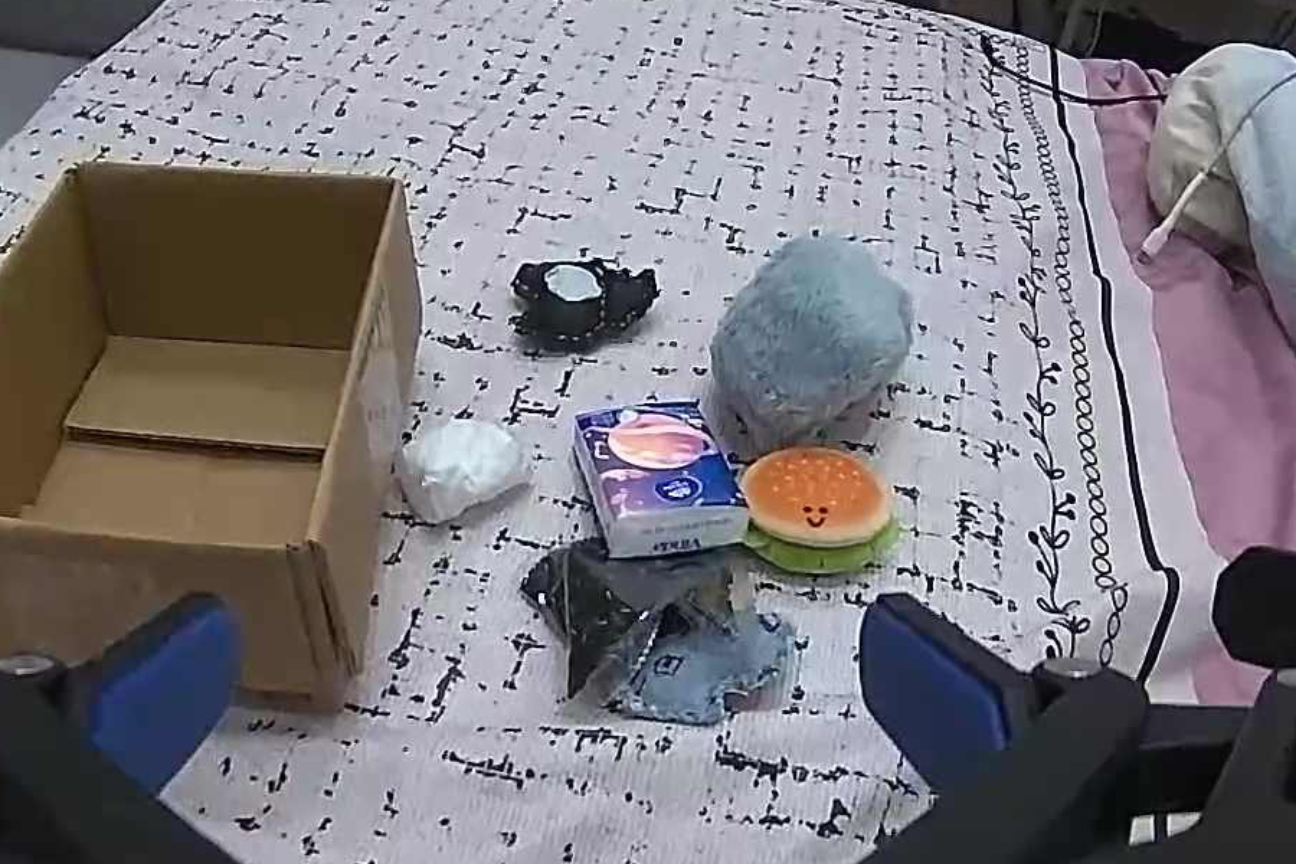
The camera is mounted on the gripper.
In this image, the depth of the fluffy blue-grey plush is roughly 39 centimetres.
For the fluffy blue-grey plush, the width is 8 centimetres.
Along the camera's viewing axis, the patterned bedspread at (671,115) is 65 centimetres out.
